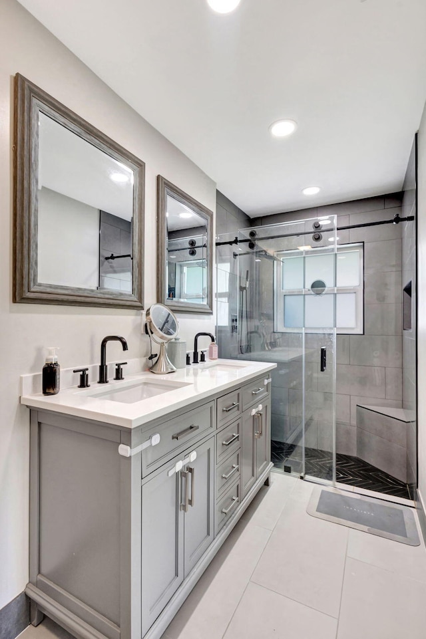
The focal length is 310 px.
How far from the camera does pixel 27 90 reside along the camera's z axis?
1.22 m

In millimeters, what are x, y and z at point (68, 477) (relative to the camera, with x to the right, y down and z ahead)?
(-547, 602, 1161)

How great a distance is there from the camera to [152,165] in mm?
1928

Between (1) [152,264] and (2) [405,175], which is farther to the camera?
(2) [405,175]

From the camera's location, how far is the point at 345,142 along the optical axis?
6.83 feet

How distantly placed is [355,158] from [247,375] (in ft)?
5.97

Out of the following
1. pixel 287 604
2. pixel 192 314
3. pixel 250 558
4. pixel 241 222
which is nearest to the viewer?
pixel 287 604

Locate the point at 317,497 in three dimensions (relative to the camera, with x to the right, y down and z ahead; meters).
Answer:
(0.76, 1.29, 2.21)

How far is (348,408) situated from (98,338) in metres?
2.60

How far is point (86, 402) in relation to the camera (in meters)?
1.15

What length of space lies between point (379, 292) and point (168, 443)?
2.64 meters

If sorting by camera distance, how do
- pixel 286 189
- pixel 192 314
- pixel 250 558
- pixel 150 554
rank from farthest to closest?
pixel 286 189 > pixel 192 314 > pixel 250 558 > pixel 150 554

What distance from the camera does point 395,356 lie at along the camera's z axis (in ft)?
9.46

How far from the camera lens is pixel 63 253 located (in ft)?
4.53

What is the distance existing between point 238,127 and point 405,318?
210cm

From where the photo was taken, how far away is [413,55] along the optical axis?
4.62 ft

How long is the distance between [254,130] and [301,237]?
948mm

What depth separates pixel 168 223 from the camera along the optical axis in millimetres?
2074

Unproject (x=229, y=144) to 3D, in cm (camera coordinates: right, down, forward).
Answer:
(11, -121, 212)

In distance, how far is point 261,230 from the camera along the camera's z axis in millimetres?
2797

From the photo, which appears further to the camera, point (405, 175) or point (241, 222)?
point (241, 222)

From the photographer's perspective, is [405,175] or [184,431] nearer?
[184,431]

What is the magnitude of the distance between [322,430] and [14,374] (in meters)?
2.29
